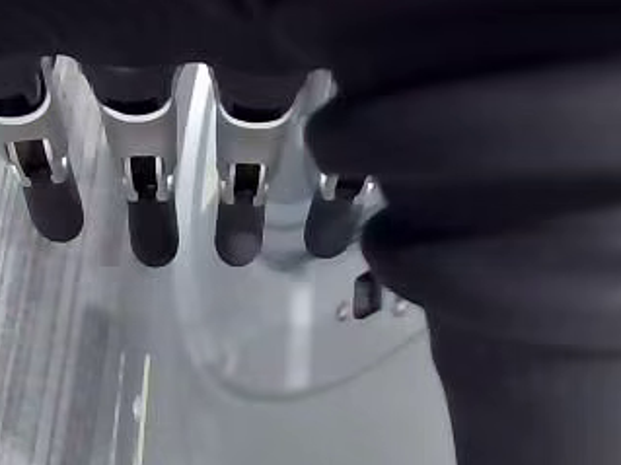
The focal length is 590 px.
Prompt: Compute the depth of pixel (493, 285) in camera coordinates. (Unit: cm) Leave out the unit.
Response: 6.3

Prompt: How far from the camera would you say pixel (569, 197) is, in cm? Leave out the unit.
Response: 5.7

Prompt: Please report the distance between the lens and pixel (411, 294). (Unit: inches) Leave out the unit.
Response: 2.9

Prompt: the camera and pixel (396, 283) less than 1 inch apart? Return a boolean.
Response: false

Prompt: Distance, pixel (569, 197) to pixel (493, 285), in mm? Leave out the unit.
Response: 11

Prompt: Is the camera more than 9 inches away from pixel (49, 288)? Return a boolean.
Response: true

